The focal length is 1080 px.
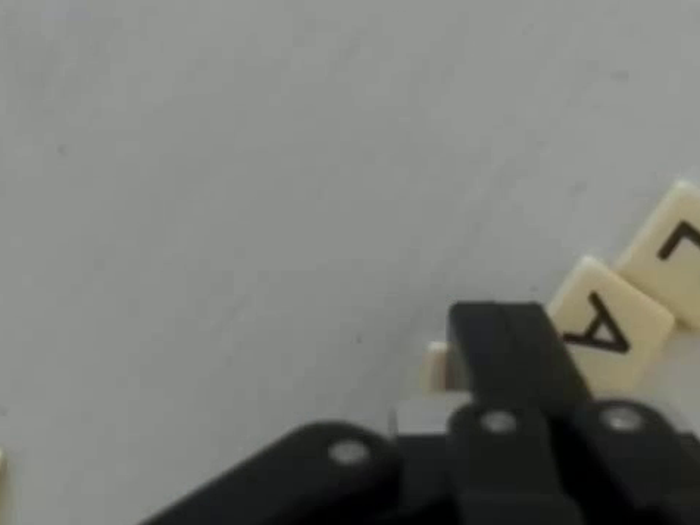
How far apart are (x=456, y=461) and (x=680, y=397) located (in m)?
0.08

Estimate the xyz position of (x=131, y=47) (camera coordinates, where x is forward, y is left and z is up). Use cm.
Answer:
(17.3, 3.5, 3.5)

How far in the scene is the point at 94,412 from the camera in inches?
6.92

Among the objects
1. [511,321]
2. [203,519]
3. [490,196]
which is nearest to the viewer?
[203,519]

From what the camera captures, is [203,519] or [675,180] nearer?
[203,519]

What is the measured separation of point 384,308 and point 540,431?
5.7 cm

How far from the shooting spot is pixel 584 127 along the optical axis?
181mm

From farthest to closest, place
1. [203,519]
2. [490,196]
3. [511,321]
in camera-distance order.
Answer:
1. [490,196]
2. [511,321]
3. [203,519]

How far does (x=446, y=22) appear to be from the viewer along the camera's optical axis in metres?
0.18

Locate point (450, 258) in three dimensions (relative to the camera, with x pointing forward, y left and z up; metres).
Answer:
(0.180, -0.017, 0.001)

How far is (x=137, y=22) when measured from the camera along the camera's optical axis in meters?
0.17

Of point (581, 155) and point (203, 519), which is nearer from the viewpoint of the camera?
point (203, 519)

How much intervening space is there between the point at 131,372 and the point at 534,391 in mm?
70

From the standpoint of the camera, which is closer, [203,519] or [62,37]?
[203,519]

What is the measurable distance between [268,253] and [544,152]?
49 mm

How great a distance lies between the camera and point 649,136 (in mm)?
182

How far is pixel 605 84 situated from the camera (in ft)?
0.59

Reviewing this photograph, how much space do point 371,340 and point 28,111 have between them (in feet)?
0.22

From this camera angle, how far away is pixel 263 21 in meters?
0.17

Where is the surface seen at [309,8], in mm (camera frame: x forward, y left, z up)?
(176, 7, 42)

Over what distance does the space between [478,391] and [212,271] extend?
56mm

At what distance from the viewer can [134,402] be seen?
0.18m

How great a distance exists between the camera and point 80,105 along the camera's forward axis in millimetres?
173
